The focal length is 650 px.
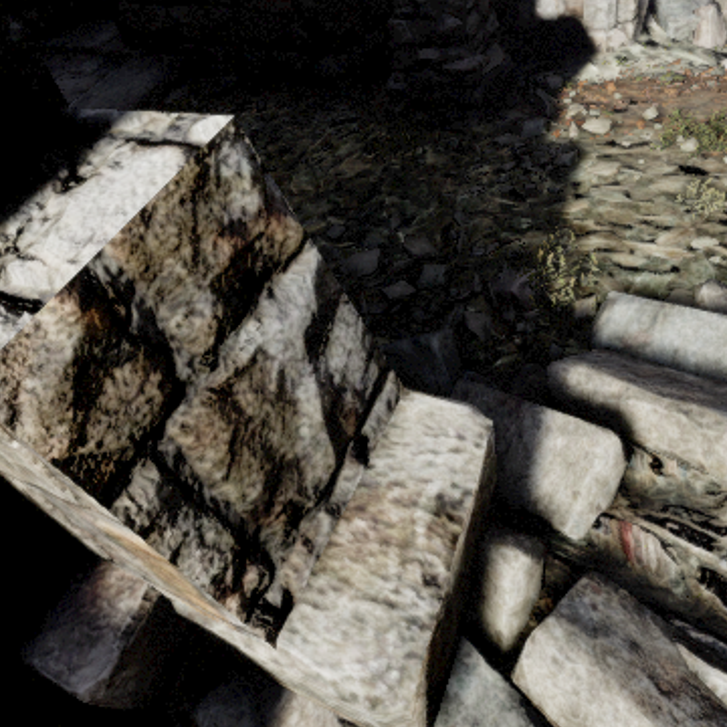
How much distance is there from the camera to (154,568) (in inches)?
59.9

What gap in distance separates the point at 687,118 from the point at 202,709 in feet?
14.5

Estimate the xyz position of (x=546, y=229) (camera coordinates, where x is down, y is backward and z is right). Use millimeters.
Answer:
(-771, -3614, 1005)

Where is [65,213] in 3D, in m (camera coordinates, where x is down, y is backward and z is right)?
(-0.31, -1.24, -0.61)

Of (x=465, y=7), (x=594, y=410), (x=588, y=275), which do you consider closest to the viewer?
(x=594, y=410)

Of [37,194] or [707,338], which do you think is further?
[707,338]

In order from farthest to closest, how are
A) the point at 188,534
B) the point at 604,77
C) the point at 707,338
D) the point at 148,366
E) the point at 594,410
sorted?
the point at 604,77, the point at 707,338, the point at 594,410, the point at 188,534, the point at 148,366

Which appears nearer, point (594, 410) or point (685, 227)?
point (594, 410)

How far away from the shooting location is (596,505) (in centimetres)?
225

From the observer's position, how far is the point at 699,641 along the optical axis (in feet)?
6.28

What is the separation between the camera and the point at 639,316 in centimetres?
296

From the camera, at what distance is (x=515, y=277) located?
128 inches

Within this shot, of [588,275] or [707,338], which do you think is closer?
[707,338]

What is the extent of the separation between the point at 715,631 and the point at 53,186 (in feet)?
6.71

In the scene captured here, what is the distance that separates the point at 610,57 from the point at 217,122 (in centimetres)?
503

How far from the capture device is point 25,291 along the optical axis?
1.11 metres

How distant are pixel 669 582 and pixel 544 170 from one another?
267cm

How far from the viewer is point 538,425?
240 centimetres

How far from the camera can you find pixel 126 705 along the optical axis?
5.91 ft

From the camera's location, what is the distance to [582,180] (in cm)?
388

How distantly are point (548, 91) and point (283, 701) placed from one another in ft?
15.1

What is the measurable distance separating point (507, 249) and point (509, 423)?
55.2 inches

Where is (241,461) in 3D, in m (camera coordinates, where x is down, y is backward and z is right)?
(0.21, -1.49, -0.28)
